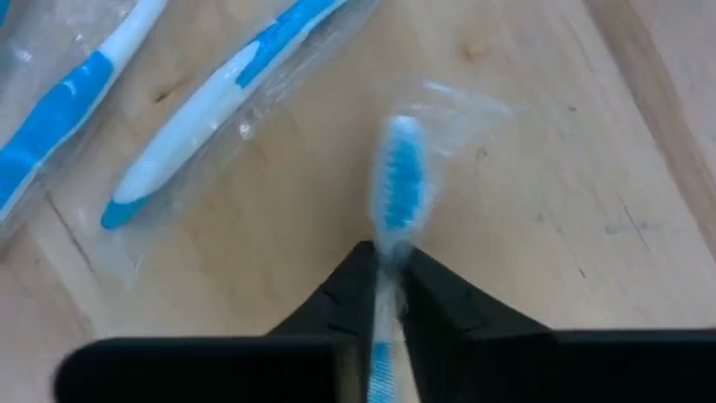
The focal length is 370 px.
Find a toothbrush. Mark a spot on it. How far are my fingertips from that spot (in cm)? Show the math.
Where the fingertips would meet: pixel (391, 260), depth ≈ 10.9 cm
Toothbrush: pixel (65, 106), depth ≈ 9.6 cm
Forward = object depth − fingertip depth = 9.6 − 10.9 = -1.3 cm
Right of the fingertips ≈ -8.8 cm
Down from the fingertips ≈ -4.3 cm
Distance = √(forward² + right² + down²) = √((-1.3)² + (-8.8)² + (-4.3)²) = 9.9 cm
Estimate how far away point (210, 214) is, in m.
0.106
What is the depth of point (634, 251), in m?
0.104
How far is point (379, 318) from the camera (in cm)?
10.3
